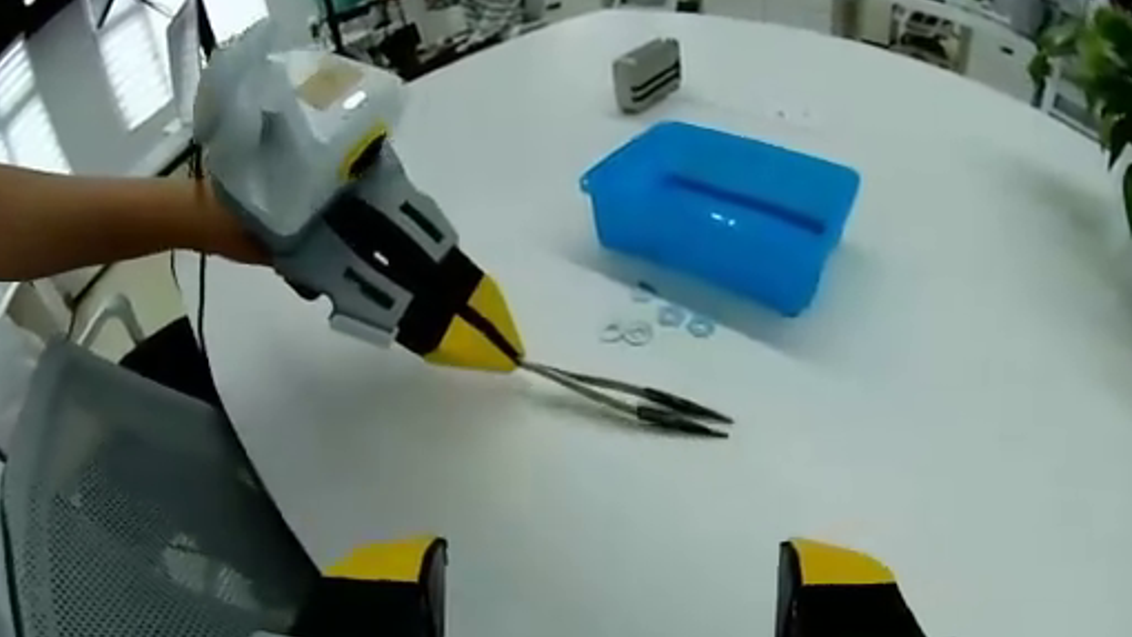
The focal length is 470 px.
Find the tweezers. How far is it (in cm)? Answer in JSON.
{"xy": [669, 413], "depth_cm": 23.0}
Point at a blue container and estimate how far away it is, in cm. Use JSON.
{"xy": [791, 198], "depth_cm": 32.5}
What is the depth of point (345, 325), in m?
0.180
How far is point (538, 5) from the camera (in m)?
1.885
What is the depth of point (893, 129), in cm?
44.8
